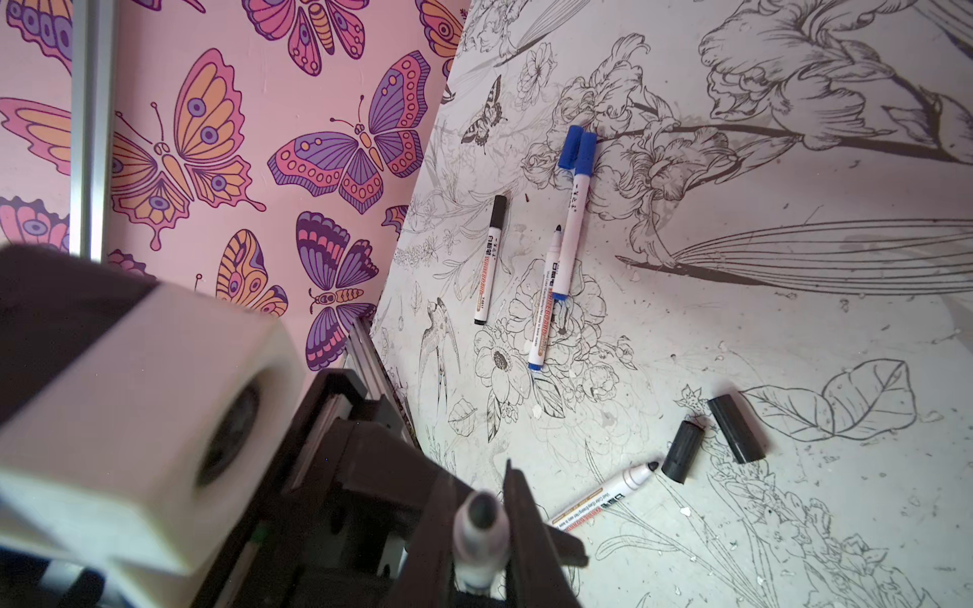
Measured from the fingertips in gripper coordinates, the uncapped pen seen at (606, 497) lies 3.9 in right, 6.2 in down and 4.1 in forward.
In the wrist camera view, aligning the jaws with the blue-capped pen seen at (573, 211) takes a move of 3.4 in right and 0.6 in up.
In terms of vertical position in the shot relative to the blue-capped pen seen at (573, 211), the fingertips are further down.
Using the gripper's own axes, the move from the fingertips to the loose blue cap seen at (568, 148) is 3.4 in right, 2.4 in up and 10.6 in forward.
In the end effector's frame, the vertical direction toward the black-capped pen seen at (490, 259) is down.
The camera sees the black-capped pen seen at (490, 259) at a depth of 15.0 in.
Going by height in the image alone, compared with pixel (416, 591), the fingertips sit higher.
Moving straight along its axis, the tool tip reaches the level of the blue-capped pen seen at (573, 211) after 9.2 in.
